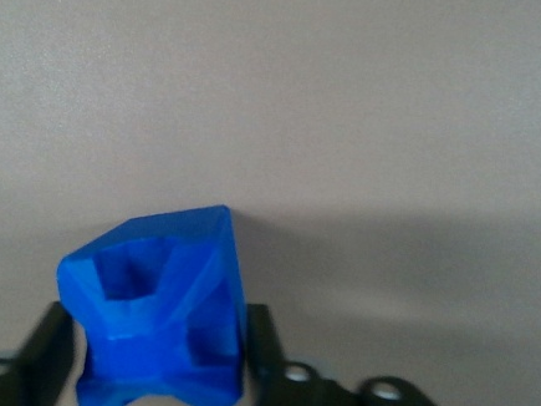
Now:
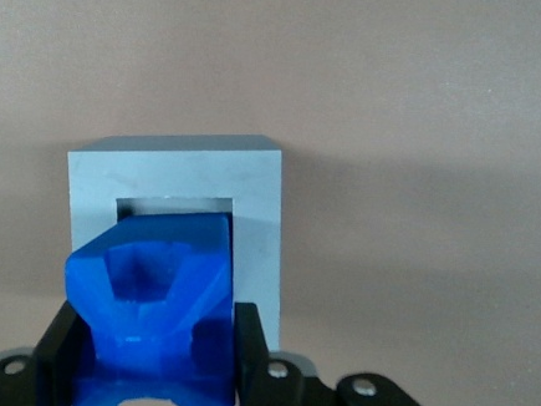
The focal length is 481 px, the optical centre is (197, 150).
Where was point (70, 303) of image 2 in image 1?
on the gripper
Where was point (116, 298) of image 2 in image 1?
moved
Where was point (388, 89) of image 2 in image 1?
out of view
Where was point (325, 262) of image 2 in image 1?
out of view
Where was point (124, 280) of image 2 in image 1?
moved
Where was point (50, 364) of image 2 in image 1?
on the gripper
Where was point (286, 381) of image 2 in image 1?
on the gripper
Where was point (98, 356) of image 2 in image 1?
moved
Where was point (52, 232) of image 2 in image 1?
out of view
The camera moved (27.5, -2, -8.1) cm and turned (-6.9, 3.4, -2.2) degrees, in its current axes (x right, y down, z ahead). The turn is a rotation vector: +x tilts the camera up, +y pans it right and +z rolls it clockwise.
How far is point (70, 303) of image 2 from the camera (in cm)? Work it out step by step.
Same point in image 1: it moves with the camera, so can't triangulate
Depth by eye ≈ 14.2 cm
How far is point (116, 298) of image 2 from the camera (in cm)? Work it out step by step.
Same point in image 1: it moved, so can't triangulate
Depth by eye ≈ 14.0 cm
